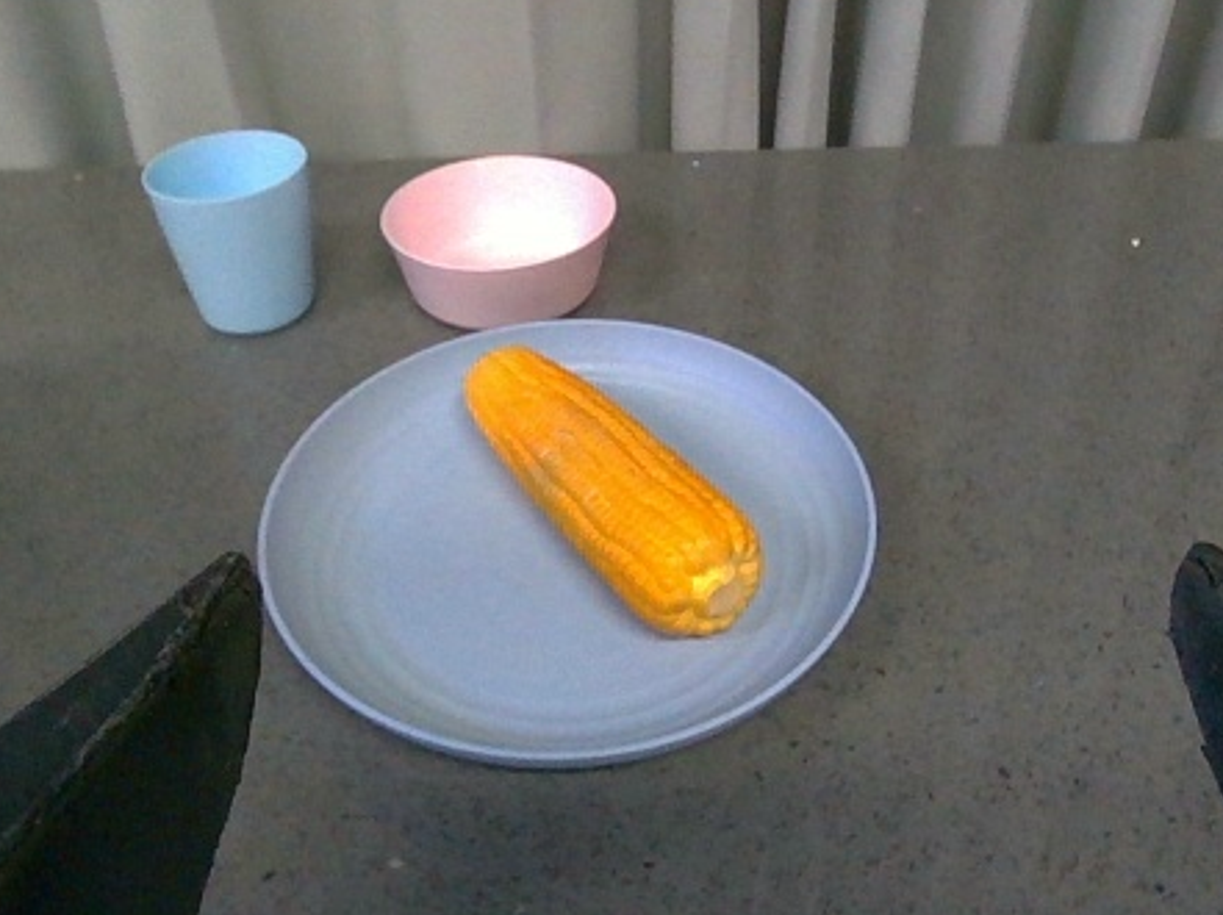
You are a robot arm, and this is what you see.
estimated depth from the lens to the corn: 38 cm
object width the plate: 22 cm
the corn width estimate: 5 cm
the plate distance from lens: 40 cm
